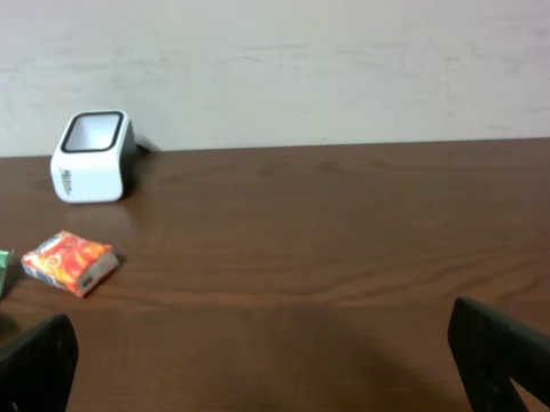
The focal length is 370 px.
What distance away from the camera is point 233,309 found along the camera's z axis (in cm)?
31.6

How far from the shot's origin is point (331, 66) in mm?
550

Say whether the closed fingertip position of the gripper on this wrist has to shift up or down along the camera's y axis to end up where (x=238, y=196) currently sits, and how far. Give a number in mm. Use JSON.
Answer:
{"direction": "up", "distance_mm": 47}

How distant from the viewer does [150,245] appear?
0.394 m

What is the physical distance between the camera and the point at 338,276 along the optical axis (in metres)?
0.350

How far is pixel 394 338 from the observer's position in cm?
29.1

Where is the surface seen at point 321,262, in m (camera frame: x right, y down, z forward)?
(0.045, 0.055, 0.368)

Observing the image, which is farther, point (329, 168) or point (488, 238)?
point (329, 168)

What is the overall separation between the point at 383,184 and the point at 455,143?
201 mm

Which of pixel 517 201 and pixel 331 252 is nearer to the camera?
pixel 331 252

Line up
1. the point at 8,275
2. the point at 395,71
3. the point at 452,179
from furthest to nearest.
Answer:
the point at 395,71 → the point at 452,179 → the point at 8,275

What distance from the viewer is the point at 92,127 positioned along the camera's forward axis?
487mm

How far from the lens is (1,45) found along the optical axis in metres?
0.512

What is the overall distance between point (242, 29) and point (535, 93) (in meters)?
0.453

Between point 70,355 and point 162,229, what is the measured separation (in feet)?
1.106

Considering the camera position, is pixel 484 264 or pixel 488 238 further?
pixel 488 238

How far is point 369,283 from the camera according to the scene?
343mm

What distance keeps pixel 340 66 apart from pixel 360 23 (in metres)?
0.062

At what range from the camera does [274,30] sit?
520 mm

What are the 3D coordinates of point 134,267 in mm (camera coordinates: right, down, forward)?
(-140, 61, 363)

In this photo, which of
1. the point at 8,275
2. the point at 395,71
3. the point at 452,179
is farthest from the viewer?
the point at 395,71

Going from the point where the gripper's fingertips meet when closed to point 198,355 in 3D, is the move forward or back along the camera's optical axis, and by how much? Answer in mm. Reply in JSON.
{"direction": "forward", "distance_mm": 183}

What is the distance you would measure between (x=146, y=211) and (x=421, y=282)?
1.037ft

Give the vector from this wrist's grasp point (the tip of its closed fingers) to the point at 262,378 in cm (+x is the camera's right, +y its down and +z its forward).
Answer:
(-0.3, 8.7, 16.7)

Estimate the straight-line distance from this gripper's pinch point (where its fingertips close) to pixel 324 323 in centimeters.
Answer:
22.3

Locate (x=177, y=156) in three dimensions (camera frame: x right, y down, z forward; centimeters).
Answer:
(-15.8, -8.0, 59.0)

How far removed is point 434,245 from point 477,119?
0.318m
